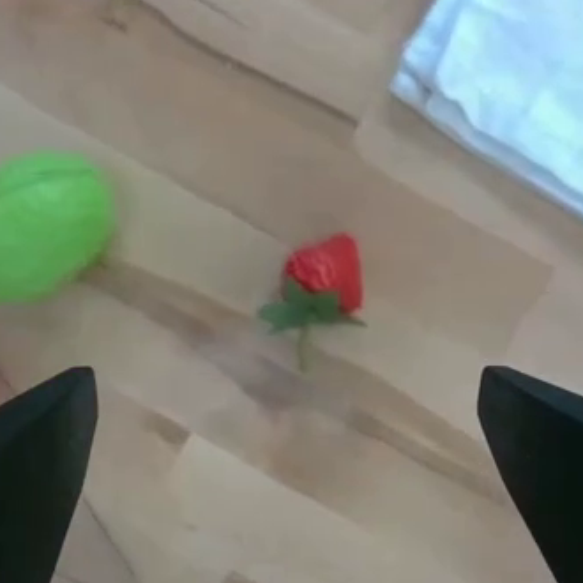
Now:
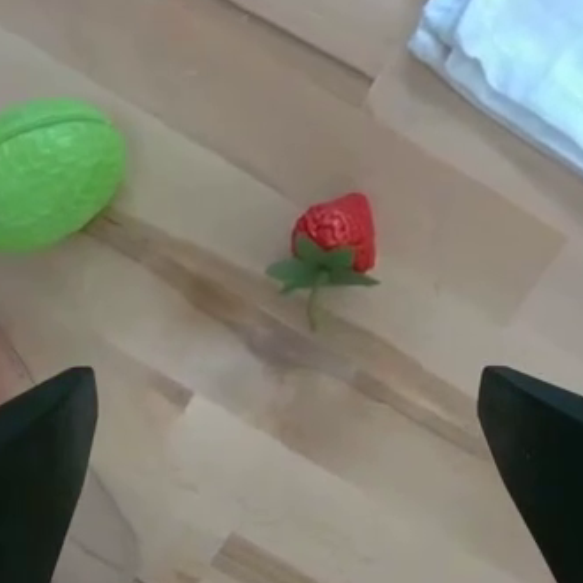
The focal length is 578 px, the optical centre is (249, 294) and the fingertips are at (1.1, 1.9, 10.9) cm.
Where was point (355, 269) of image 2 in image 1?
[342, 310]
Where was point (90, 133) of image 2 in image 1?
[79, 188]
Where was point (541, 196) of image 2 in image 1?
[527, 231]
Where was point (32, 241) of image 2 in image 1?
[28, 289]
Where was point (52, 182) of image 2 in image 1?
[44, 234]
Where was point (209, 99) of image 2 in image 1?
[197, 147]
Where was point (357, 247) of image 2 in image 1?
[343, 289]
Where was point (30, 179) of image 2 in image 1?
[24, 231]
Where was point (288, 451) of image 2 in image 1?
[284, 488]
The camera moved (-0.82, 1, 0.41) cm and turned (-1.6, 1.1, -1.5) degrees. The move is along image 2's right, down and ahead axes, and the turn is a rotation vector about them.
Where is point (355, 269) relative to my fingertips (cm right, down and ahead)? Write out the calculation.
Same point in image 1: (342, 310)
Lens distortion: small
Without the rotation = (342, 310) rotated by (1.6, -1.1, 1.5) degrees = (330, 296)
Parallax in y = 296 − 269 = 27 px
Pixels from centre = 296 − 294 = 2 px
Depth = (focal length × move down − pixels from centre × move ahead) / parallax = (578 × 1 − 2 × 0.41) / 27 = (578 − 0.82) / 27 = 577.18 / 27 = 21.4 cm
Right of the camera = (x − centre x) × depth / focal length = (355 − 249) × 21.4 / 578 = 3.9 cm
Down from the camera = (y − centre y) × depth / focal length = (269 − 294) × 21.4 / 578 = -0.9 cm
Offset = (right, down, depth) − fingertips = (3.9, -0.9, 21.4) − (1.1, 1.9, 10.9) = (2.8, -2.8, 10.5) cm
Is that point where the fingertips would close? no
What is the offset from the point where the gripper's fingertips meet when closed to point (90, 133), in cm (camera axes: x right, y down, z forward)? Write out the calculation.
Same point in image 1: (79, 188)
Lens distortion: small
Without the rotation = (79, 188) rotated by (1.6, -1.1, 1.5) degrees = (69, 166)
Parallax in y = 166 − 133 = 33 px
Pixels from centre = 166 − 294 = -128 px
Depth = (focal length × move down − pixels from centre × move ahead) / parallax = (578 × 1 − (-128) × 0.41) / 33 = (578 − (-52.48)) / 33 = 630.48 / 33 = 19.1 cm
Right of the camera = (x − centre x) × depth / focal length = (90 − 249) × 19.1 / 578 = -5.3 cm
Down from the camera = (y − centre y) × depth / focal length = (133 − 294) × 19.1 / 578 = -5.3 cm
Offset = (right, down, depth) − fingertips = (-5.3, -5.3, 19.1) − (1.1, 1.9, 10.9) = (-6.4, -7.2, 8.2) cm
Is that point where the fingertips would close? no
